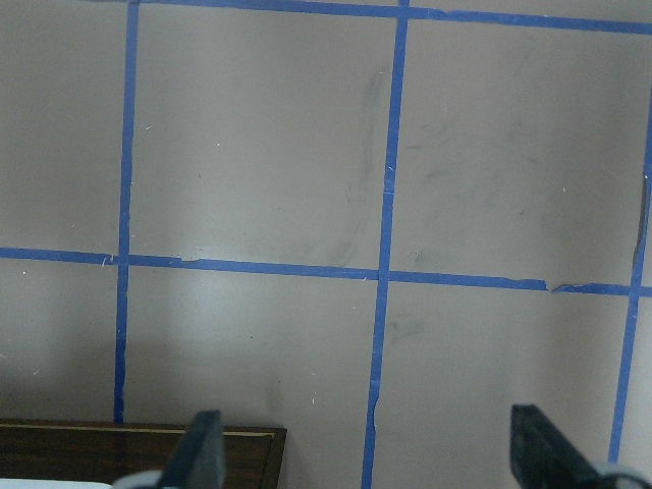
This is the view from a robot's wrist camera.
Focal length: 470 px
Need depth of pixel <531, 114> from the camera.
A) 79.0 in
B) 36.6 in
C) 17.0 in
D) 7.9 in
C

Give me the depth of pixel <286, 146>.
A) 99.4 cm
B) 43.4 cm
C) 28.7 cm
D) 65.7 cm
B

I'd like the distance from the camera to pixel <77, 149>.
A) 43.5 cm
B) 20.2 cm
A

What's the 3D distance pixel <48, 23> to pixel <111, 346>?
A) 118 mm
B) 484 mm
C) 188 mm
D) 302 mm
D

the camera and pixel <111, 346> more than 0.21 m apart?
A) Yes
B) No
A

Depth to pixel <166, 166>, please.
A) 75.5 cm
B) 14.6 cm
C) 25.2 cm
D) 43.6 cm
D

